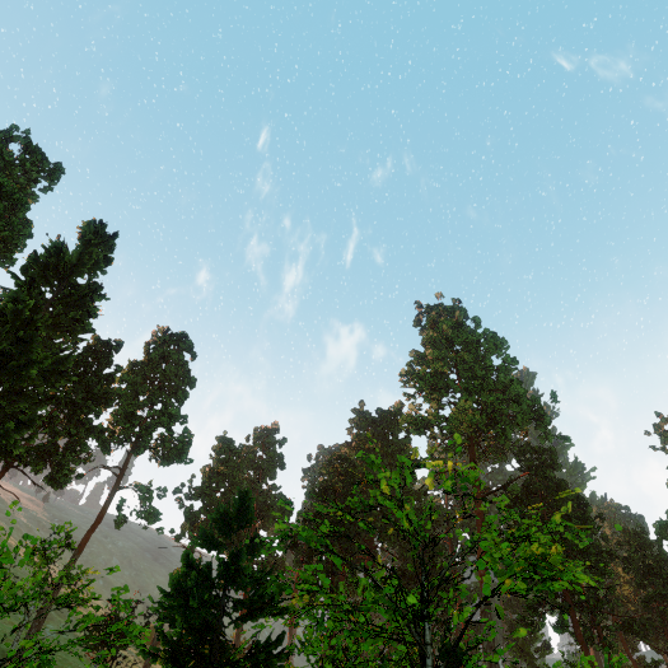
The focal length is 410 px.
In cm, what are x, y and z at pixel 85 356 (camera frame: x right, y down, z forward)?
(-2160, 209, 3580)

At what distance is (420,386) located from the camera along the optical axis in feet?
173

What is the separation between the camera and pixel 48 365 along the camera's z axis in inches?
1178

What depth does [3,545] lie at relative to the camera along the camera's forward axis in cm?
948

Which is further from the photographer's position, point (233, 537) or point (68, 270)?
point (233, 537)

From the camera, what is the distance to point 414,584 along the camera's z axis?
46861mm

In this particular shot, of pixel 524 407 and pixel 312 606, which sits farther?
pixel 524 407

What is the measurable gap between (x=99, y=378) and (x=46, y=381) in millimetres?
6572

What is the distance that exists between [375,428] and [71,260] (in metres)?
41.3

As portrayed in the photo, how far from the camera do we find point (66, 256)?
3367 centimetres

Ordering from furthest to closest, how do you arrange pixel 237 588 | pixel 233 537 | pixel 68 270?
pixel 233 537, pixel 68 270, pixel 237 588

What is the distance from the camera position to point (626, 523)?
66.8 m

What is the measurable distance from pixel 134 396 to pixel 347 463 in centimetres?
2342

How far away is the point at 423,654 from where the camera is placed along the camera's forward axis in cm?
1355

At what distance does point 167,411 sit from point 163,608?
22.5m

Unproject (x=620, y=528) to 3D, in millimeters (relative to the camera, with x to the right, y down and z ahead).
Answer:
(7116, 4846, 9867)

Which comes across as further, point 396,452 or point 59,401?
point 396,452

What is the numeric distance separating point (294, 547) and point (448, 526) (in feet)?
98.8

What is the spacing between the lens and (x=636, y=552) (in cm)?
4751

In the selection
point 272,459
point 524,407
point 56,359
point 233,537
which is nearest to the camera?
point 56,359

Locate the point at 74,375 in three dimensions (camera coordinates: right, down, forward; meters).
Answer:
(-21.09, 3.50, 33.38)

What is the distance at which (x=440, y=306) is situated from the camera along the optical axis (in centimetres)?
6069

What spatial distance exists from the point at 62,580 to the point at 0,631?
21.1m
